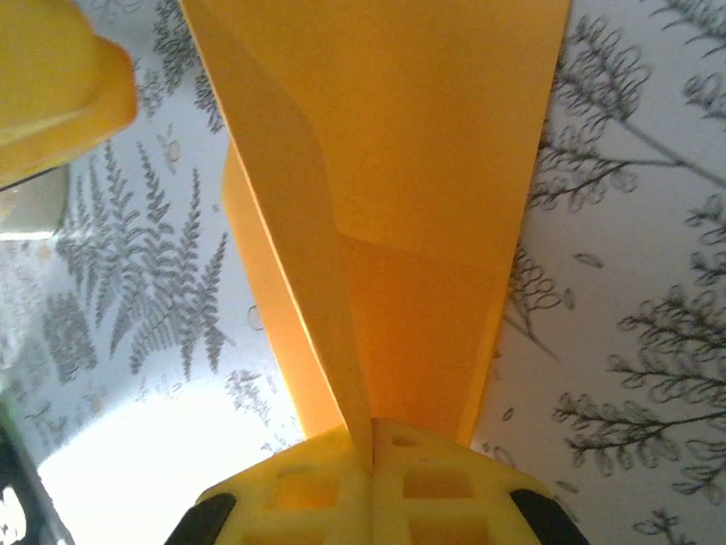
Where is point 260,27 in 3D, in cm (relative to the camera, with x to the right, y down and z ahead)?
(-2.6, -6.1, 10.9)

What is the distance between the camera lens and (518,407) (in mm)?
91

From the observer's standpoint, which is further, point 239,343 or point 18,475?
point 18,475

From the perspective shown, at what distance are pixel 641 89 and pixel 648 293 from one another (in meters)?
0.035

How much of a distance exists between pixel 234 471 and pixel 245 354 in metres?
0.044

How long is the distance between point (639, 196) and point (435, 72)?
47 mm

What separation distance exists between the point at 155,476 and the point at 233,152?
0.144 m

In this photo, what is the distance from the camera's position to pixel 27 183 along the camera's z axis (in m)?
0.215

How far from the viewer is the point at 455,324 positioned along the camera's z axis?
95mm

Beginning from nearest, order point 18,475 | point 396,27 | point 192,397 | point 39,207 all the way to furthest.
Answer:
point 396,27 < point 192,397 < point 39,207 < point 18,475

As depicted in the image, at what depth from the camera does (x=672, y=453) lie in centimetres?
7.5

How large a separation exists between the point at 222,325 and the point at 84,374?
13.3 cm

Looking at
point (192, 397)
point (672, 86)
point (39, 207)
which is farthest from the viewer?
point (39, 207)

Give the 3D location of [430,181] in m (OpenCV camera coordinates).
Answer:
(0.014, -0.020, 0.095)

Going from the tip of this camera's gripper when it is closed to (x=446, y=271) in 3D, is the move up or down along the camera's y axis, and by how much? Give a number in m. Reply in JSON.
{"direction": "up", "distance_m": 0.036}

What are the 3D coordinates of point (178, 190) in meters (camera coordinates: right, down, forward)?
(-0.070, -0.030, 0.164)

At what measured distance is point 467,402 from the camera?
0.315 ft

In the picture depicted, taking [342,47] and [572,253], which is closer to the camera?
[572,253]

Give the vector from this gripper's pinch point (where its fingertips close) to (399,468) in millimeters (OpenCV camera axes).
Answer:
(4, -5, -24)

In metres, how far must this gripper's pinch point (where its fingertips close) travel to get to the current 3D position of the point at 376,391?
0.011

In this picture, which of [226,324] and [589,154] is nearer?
[589,154]

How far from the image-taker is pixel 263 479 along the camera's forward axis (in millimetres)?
67

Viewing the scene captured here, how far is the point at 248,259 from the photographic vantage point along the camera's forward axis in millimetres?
140

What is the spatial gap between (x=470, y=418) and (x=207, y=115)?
127 millimetres

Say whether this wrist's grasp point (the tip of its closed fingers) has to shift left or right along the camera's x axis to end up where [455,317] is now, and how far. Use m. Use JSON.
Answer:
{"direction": "right", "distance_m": 0.018}

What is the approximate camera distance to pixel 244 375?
0.482 ft

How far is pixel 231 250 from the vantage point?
14.6 cm
